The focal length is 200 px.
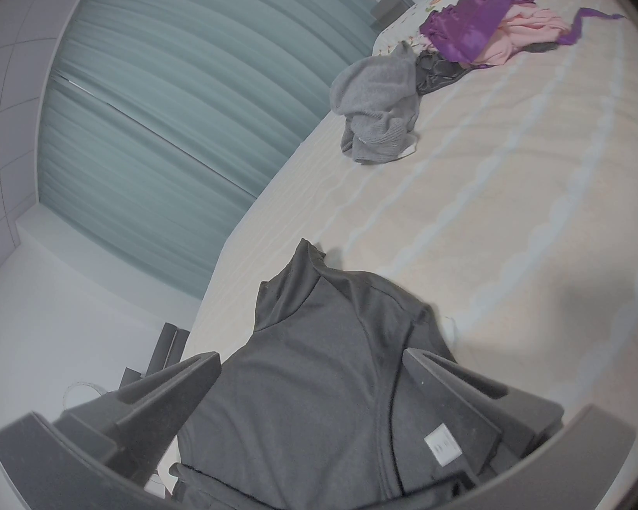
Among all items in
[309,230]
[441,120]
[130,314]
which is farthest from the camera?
[130,314]

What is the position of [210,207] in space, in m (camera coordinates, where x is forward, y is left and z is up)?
(1.550, 0.920, 0.410)

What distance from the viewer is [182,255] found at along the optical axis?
1.859m

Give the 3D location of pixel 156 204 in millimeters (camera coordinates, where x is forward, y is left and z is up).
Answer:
(1449, 1462, 463)

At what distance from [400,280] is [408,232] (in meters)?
0.050

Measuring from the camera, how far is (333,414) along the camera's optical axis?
0.465 ft

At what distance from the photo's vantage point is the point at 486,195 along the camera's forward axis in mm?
137

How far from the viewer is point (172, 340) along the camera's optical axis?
1777 millimetres

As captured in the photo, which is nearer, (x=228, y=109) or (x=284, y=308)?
(x=284, y=308)

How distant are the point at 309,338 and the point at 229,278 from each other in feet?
1.886

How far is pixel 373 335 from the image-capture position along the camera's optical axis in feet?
0.511

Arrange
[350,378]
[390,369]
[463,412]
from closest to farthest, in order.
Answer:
[463,412] < [390,369] < [350,378]

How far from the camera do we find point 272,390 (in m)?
0.210

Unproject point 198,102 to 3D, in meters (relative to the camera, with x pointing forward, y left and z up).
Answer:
(1.023, 0.809, 1.049)

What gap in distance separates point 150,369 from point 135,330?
0.471m

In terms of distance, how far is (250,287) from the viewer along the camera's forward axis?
18.18 inches

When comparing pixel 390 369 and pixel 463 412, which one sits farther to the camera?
pixel 390 369

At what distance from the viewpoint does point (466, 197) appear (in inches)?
6.02

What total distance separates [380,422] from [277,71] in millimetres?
1594

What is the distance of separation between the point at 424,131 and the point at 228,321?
554 millimetres

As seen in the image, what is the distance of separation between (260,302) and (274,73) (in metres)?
1.433

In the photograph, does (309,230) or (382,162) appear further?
(309,230)

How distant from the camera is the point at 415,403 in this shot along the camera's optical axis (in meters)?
0.106
